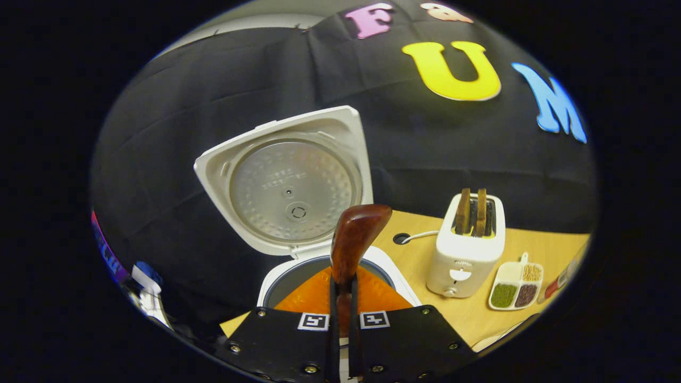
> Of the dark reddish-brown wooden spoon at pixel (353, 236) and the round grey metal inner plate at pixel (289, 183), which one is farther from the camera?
I'd go with the round grey metal inner plate.
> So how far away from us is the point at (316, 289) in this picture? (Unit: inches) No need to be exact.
Maybe 4 inches.
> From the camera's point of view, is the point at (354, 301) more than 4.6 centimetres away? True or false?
True.
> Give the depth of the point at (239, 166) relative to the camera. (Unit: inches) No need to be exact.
That's 8 inches.
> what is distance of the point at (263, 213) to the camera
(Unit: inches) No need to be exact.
I'd estimate 10 inches.
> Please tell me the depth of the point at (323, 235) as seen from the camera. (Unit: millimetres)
285 millimetres or so.
